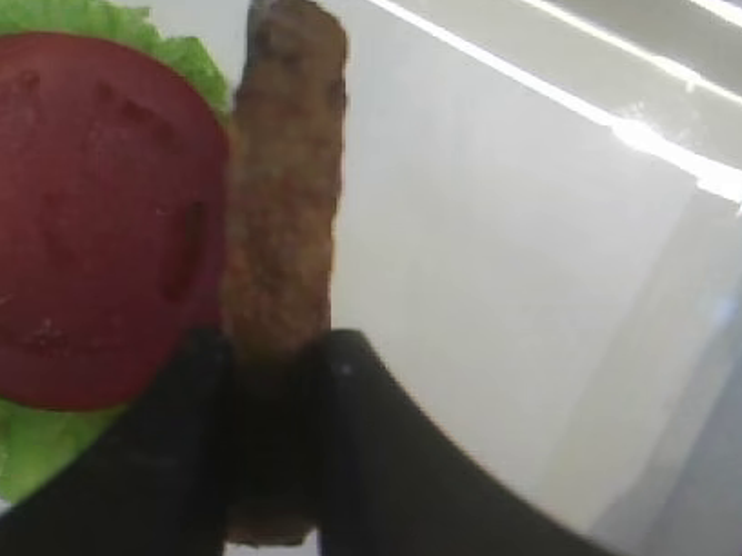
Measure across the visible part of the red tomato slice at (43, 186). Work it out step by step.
Physical size ≈ 8.4 cm
Edges: (36, 405), (49, 33)
Apparent size = √((49 − 36)² + (405 − 33)²) = 372 px
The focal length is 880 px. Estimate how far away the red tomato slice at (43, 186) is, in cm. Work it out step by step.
Depth = focal length × physical size / apparent size = 880 × 8.4 / 372 = 19.9 cm
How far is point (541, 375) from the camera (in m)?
0.237
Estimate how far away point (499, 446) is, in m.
0.238
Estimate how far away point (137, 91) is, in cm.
20.3
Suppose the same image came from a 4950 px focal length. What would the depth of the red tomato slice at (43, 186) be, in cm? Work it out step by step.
Depth = focal length × physical size / apparent size = 4950 × 8.4 / 372 = 111.8 cm
